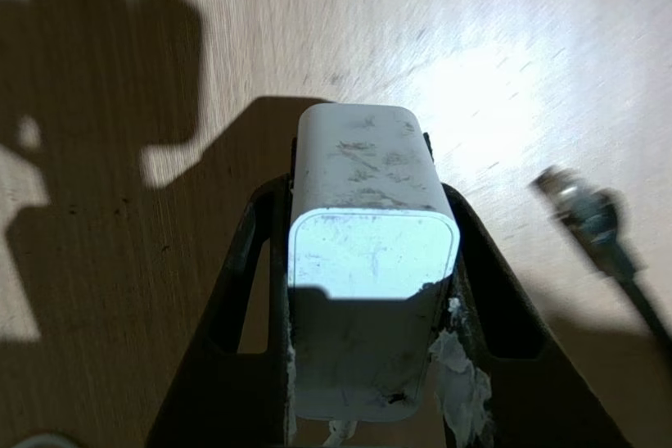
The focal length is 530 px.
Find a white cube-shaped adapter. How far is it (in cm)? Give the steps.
Pixel: (372, 238)
Edges: (288, 260), (453, 266)
Span in the image = √((453 - 288)² + (266 - 260)²) = 165 px
Actual span ≈ 3.0 cm
Distance = focal length · actual span / span in the image = 530 · 3.0 / 165 = 9.6 cm
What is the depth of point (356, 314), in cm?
10.2
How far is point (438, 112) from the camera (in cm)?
16.8
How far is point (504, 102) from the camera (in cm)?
16.8
